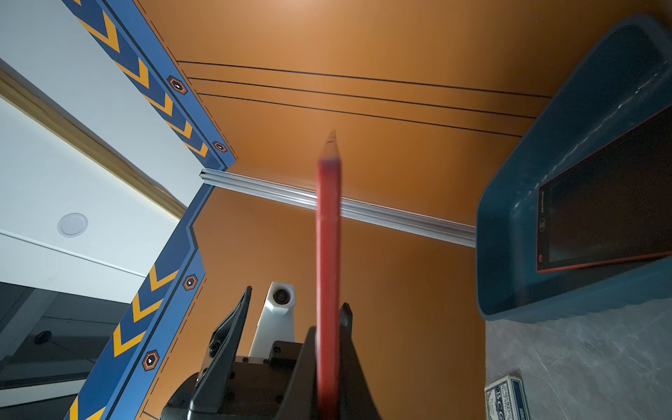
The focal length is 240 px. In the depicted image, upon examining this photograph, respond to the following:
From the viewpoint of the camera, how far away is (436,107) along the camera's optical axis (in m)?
0.407

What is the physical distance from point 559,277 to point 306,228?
58.3 cm

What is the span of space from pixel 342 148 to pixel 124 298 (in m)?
2.084

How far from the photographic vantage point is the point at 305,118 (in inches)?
20.50

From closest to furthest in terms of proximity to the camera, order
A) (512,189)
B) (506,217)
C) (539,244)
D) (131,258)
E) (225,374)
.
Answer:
1. (225,374)
2. (539,244)
3. (512,189)
4. (506,217)
5. (131,258)

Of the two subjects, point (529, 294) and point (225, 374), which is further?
point (529, 294)

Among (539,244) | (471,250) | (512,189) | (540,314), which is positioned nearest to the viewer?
(540,314)

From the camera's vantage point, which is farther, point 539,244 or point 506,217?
point 506,217

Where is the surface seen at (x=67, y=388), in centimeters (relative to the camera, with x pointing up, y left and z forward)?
(-111.9, 170.3, 153.5)

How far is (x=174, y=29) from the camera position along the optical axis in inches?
17.05

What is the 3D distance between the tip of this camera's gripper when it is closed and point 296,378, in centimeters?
2.9

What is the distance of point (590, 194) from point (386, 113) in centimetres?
31.3

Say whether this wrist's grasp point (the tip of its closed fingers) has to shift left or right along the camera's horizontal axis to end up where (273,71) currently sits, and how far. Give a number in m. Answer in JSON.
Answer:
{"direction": "left", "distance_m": 0.105}

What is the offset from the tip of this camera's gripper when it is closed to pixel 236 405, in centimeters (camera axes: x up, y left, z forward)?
(-9.1, 7.0, 8.3)

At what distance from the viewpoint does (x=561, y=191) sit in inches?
14.36

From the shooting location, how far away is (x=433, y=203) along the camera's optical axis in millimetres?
638

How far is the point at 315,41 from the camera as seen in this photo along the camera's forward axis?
37.7 centimetres

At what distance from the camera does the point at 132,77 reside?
57.6 cm

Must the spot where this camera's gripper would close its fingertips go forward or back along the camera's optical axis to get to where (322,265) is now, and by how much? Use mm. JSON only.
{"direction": "back", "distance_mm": 41}

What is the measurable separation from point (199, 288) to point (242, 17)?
659 millimetres

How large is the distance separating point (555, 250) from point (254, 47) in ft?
1.886

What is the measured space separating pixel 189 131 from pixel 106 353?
0.622 m

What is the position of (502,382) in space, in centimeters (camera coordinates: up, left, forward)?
(-28.0, -29.5, 40.0)

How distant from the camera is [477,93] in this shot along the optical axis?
1.207 feet

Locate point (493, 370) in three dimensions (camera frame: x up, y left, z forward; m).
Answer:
(-0.304, -0.326, 0.465)

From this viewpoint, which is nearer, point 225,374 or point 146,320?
point 225,374

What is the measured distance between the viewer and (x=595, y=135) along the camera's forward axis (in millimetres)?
320
